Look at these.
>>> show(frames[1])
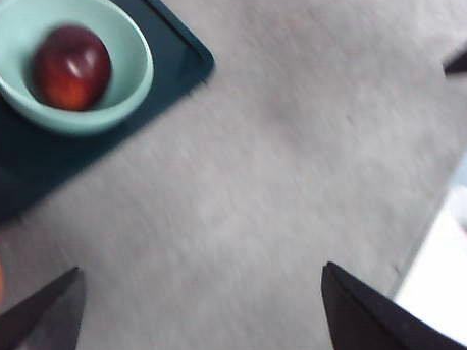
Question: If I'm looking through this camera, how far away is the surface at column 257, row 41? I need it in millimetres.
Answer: approx. 512mm

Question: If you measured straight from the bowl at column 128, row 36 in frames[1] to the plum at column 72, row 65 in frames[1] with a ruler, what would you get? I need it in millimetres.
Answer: approx. 62mm

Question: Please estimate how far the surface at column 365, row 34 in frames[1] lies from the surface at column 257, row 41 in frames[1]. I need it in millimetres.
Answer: approx. 166mm

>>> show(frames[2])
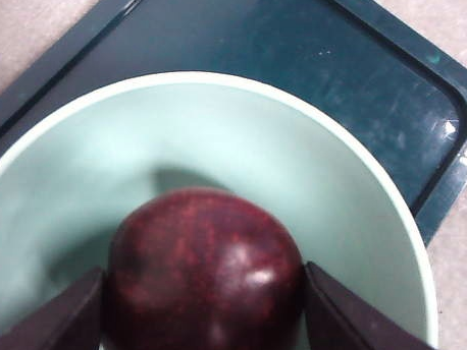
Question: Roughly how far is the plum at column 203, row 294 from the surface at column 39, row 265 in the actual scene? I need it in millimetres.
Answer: approx. 63mm

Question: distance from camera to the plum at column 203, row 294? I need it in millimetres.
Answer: approx. 107mm

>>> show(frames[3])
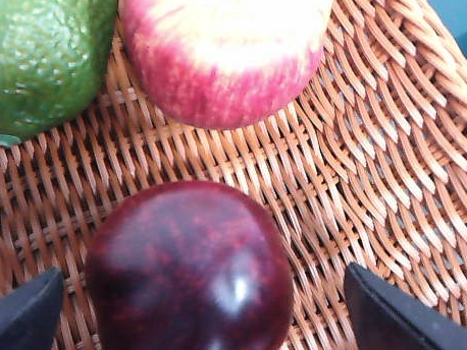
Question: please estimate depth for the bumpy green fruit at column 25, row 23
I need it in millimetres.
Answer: approx. 136mm

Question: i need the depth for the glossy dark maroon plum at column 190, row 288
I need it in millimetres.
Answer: approx. 110mm

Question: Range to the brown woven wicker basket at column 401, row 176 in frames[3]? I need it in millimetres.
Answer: approx. 171mm

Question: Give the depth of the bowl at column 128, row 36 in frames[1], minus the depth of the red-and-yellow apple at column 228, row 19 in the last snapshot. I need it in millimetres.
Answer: 248mm

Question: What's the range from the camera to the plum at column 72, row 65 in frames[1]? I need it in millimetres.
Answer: approx. 338mm

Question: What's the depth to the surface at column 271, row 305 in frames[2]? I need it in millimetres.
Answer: approx. 107mm

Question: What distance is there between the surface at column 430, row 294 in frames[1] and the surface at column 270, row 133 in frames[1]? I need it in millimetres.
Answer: approx. 214mm

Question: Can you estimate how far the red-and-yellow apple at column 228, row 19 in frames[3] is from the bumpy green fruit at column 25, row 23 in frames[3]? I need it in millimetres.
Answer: approx. 61mm

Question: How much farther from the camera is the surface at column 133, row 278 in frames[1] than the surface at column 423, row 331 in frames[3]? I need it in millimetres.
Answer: 255mm

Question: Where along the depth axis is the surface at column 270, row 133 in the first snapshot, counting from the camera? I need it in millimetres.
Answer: approx. 461mm

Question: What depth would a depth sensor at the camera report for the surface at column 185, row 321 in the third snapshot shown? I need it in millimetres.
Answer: approx. 110mm

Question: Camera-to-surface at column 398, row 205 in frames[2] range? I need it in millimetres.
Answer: approx. 127mm

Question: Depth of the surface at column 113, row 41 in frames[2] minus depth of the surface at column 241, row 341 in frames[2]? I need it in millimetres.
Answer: approx. 84mm

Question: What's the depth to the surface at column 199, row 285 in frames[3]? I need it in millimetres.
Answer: approx. 110mm

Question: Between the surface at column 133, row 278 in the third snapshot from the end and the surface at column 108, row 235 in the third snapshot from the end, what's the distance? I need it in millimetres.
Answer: approx. 38mm

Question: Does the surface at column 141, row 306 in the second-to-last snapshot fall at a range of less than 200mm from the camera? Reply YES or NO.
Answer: YES

